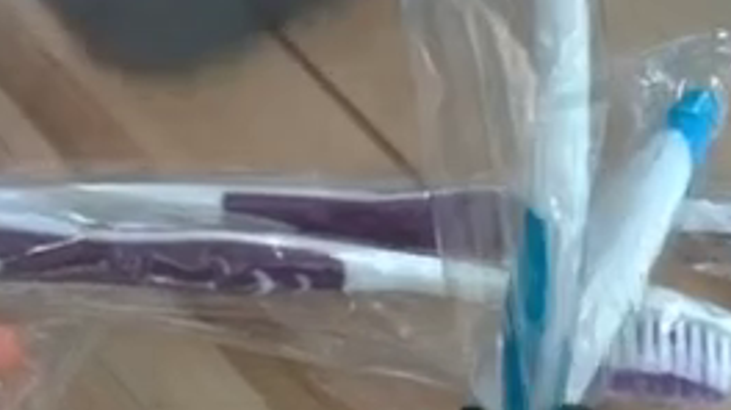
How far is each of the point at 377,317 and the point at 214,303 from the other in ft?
0.083

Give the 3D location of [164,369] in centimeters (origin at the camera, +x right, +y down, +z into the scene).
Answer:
(-3.2, 2.7, 14.8)

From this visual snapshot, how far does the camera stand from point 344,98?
0.538ft

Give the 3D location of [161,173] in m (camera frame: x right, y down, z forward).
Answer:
(-0.034, -0.005, 0.160)

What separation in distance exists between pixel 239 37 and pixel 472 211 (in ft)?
0.185

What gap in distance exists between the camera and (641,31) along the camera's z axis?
169 mm

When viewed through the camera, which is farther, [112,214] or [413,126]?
[413,126]

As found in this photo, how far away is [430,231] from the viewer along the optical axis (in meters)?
0.142

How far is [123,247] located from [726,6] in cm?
11.8

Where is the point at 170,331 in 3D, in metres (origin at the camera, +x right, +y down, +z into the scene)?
(-0.031, 0.021, 0.150)

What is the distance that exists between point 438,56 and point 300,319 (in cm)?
5.3

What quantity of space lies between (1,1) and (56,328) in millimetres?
64

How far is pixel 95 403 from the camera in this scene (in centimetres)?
14.6

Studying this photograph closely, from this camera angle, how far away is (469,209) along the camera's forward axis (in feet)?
0.468

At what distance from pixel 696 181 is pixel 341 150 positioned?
0.063 m

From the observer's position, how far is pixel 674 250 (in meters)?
0.147

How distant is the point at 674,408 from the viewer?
0.464 feet

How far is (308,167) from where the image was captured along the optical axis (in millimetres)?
159

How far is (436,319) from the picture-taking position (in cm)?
14.0
